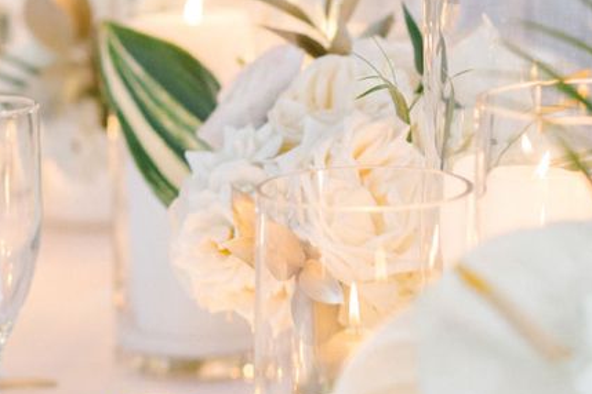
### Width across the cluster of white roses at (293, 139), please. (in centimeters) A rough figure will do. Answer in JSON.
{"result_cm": 16}

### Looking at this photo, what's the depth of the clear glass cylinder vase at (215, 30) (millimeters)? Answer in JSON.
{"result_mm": 1940}

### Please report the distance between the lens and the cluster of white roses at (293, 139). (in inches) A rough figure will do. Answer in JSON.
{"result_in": 67}

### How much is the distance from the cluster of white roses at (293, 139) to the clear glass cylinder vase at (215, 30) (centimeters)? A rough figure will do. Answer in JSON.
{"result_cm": 26}

